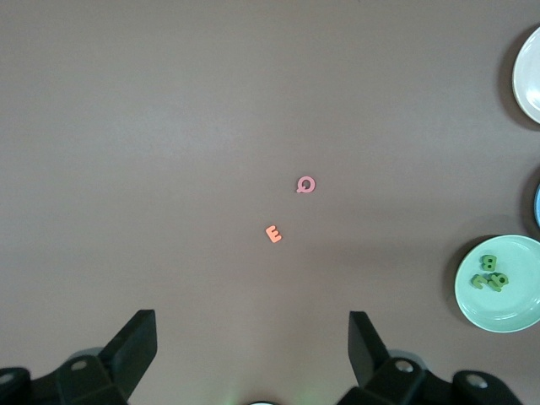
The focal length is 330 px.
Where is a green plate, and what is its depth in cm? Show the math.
Location: (510, 310)
Edge pixels: (497, 236), (497, 332)
Apparent size = 332 − 236 = 96 px
Physical size ≈ 19.3 cm
Depth = focal length × physical size ÷ apparent size = 330 × 19.3 ÷ 96 = 66.3 cm
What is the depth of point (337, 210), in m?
0.651
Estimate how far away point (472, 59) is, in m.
0.604
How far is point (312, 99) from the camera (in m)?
0.625
